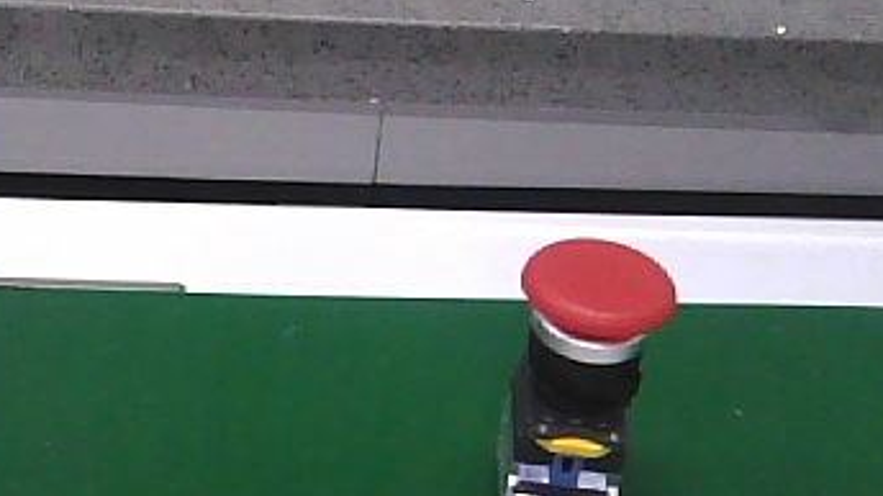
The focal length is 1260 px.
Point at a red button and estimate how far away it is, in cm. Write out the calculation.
Position in the image: (596, 291)
Edges: (525, 272), (672, 309)
Size in pixels = √((672 − 525)² + (309 − 272)²) = 152 px
Actual size ≈ 3.8 cm
Distance from the camera = focal length × actual size / size in pixels = 1260 × 3.8 / 152 = 31.5 cm
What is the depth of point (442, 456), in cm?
37.5
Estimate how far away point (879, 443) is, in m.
0.388
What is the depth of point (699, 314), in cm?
43.5
